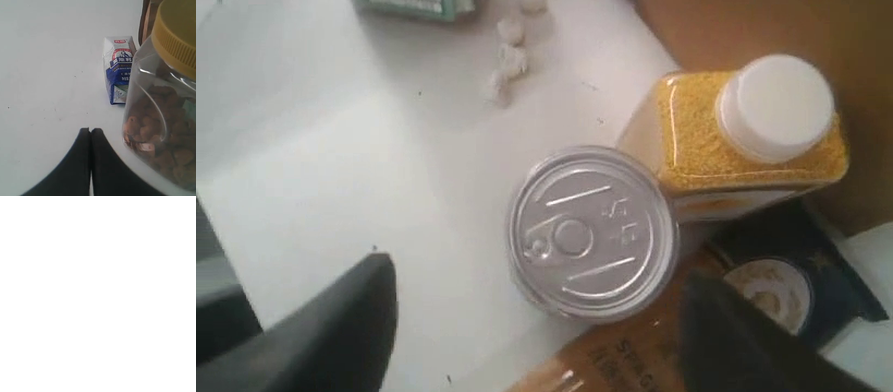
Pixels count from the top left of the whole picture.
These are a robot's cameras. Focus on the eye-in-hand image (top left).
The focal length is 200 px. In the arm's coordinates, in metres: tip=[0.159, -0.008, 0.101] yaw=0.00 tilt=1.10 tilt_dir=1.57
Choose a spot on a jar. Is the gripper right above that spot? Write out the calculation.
Jar: at (170, 135)
Going straight down, the gripper lands at: (90, 195)
Gap right in the image ≈ 0.062 m
Gap up in the image ≈ 0.022 m
Image right, in the arm's axes = (cos(yaw), sin(yaw)) = (cos(0.00), sin(0.00)) = (1.000, 0.000)
Image up, in the arm's axes = (-sin(yaw), cos(yaw)) = (0.000, 1.000)
Move = gap right × image right + gap up × image up = 0.062 × (1.000, 0.000) + 0.022 × (0.000, 1.000) = (0.062, 0.022) m
New position = tip + move = (0.159, -0.008) + (0.062, 0.022) = (0.221, 0.014) m
Length of the move = √(0.062² + 0.022²) = 0.066 m
Lined up (within 0.02 m)? 0.066 ≥ 0.02, so no
